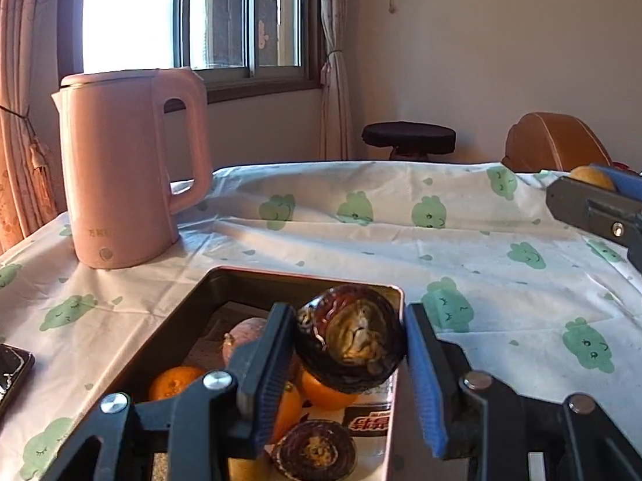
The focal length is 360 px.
[request] Of the pink kettle and the dark wrinkled passion fruit at pixel 349,341, how many sit further right in the photo than the dark wrinkled passion fruit at pixel 349,341: one or none?
[reply] None.
[request] Which is horizontally closer to the left edge of the image, the pink kettle or the dark wrinkled passion fruit at pixel 349,341?
[reply] The pink kettle.
[request] Of the statements the dark wrinkled passion fruit at pixel 349,341 is nearer or the pink kettle is nearer, regarding closeness to the lens, which one holds?
[reply] The dark wrinkled passion fruit is nearer.
[request] Which of the pink kettle or the dark wrinkled passion fruit at pixel 349,341 sits with a smaller gap to the image's upper border?
[reply] The pink kettle.
[request] If a list named the dark wrinkled passion fruit at pixel 349,341 as the bulky one and the pink kettle as the compact one, would the list contain an error?
[reply] Yes.
[request] Using a heat-style depth colormap where near is light and far is dark, would the dark wrinkled passion fruit at pixel 349,341 or the pink kettle be the darker patch? Answer the dark wrinkled passion fruit at pixel 349,341 or the pink kettle.
[reply] The pink kettle.
